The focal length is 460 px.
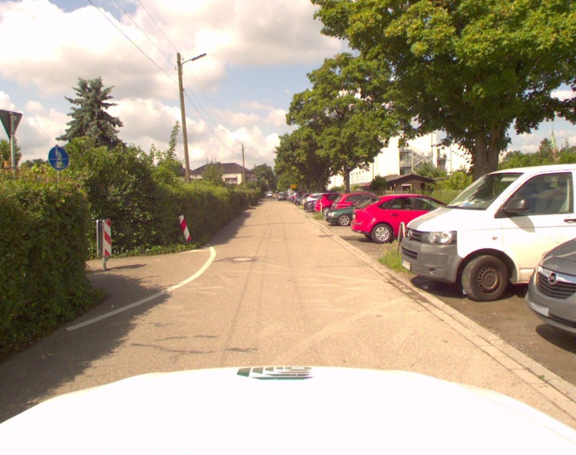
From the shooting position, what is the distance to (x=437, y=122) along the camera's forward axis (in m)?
9.01

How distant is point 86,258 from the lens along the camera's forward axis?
646cm

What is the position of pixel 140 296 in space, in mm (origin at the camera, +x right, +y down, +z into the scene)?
(-2268, 1034, 6974)

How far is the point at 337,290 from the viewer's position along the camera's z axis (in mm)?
7358

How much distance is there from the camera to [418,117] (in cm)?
934

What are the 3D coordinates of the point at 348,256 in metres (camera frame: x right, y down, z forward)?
(1.42, 0.68, 11.14)

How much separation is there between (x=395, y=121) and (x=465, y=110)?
53.4 feet

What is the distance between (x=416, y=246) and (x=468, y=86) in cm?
332

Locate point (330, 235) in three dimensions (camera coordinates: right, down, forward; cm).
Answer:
(151, 28, 1685)

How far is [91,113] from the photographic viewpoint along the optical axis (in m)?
41.9

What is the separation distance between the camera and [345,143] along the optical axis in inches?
963

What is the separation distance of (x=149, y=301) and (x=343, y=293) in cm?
291

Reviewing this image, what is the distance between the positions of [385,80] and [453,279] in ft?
15.9

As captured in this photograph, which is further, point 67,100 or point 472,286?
point 67,100

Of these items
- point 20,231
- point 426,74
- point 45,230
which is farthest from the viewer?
point 426,74

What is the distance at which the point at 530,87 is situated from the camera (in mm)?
8495

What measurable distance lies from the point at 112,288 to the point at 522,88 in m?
8.13

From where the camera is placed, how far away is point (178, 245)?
41.4 ft

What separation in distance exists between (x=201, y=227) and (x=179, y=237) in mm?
2571

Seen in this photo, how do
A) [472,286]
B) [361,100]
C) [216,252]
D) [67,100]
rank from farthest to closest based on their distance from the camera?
[67,100]
[361,100]
[216,252]
[472,286]

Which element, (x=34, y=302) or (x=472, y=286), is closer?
(x=34, y=302)

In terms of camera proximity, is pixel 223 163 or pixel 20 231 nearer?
pixel 20 231

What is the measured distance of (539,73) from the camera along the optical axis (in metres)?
8.37
